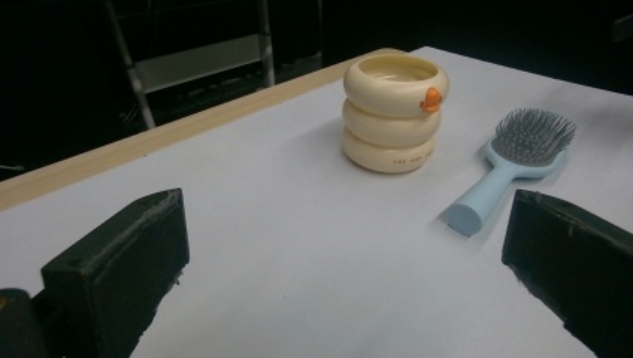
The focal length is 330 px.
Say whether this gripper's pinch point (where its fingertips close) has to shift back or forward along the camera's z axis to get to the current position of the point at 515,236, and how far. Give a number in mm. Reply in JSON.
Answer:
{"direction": "back", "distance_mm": 31}

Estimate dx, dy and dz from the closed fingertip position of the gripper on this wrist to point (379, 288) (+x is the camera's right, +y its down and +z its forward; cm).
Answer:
(3.8, 7.4, 12.7)

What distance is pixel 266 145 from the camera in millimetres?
393

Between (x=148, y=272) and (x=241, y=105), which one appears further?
(x=241, y=105)

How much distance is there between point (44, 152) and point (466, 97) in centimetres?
162.8

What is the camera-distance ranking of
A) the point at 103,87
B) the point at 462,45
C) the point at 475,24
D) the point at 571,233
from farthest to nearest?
the point at 103,87
the point at 462,45
the point at 475,24
the point at 571,233

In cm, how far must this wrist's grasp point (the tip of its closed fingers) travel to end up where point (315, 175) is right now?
23.5

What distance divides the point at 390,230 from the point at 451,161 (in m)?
0.135

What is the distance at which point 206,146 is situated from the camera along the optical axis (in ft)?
1.283

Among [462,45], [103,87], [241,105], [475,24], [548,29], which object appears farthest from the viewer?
[103,87]

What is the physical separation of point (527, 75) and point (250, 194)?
21.15 inches

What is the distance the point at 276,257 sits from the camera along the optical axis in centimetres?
26.3

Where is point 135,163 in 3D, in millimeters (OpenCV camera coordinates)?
(-205, -17, 364)

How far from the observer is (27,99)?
3.970 feet

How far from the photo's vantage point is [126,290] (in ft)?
0.206

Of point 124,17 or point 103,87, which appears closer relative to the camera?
point 103,87

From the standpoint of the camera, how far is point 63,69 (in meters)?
1.173

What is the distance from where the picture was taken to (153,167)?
1.172ft

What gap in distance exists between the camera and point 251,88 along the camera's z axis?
2.179m

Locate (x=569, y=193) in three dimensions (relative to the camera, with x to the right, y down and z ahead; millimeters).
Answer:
(255, 14, 323)

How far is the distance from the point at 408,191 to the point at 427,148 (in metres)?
0.051

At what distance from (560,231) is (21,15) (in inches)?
59.81

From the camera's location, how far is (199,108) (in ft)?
6.440

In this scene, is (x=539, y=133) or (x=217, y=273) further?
(x=539, y=133)

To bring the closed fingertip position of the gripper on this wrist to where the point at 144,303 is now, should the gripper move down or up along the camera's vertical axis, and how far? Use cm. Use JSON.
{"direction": "down", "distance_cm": 1.9}

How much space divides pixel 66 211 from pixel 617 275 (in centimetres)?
38.2

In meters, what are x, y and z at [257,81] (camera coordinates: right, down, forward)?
(-0.415, -0.688, 2.284)
